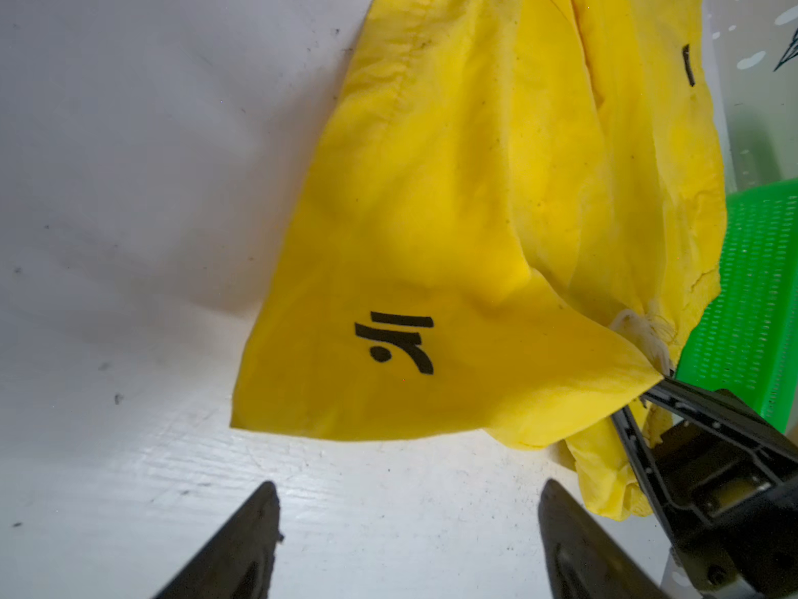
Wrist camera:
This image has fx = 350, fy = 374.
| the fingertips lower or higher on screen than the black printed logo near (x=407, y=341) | lower |
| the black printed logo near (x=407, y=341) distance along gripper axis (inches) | 2 |
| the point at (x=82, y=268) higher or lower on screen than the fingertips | higher |
